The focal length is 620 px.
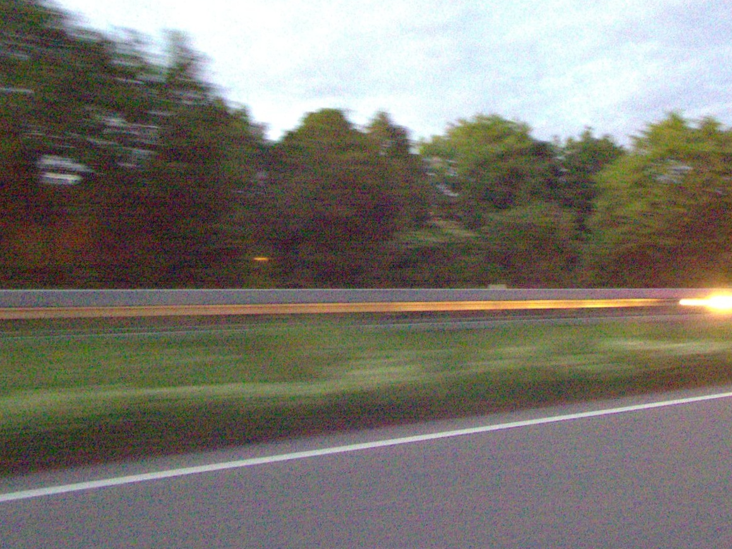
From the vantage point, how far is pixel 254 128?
4014cm

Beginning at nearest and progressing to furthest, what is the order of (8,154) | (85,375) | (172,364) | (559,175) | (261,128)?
(85,375)
(172,364)
(8,154)
(261,128)
(559,175)

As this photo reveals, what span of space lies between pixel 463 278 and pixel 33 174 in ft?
51.2

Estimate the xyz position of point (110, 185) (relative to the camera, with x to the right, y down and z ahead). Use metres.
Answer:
(-6.92, -2.33, 17.68)

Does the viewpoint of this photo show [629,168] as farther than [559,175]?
No

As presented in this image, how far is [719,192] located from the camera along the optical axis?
33224 mm

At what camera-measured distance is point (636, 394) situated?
7101 mm

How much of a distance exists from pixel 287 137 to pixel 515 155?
49.7 feet

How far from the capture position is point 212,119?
20.9m

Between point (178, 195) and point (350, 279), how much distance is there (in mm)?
6676

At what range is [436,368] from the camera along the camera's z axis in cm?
721

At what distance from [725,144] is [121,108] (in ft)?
87.4

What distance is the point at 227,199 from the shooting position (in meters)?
20.7

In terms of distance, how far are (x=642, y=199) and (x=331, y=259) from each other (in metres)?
21.5

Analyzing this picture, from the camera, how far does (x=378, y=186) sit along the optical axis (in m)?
22.4

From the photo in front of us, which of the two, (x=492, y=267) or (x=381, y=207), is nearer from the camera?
(x=381, y=207)

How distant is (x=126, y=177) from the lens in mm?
18639

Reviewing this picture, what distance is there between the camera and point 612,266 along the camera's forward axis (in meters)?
30.2

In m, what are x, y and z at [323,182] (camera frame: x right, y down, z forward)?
(-1.62, -3.42, 24.45)

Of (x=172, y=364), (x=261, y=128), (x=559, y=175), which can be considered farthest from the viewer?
(x=559, y=175)

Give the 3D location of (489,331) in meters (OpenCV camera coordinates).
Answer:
(1.87, 0.83, 9.22)

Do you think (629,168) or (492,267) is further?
(629,168)

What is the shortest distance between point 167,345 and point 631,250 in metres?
32.5
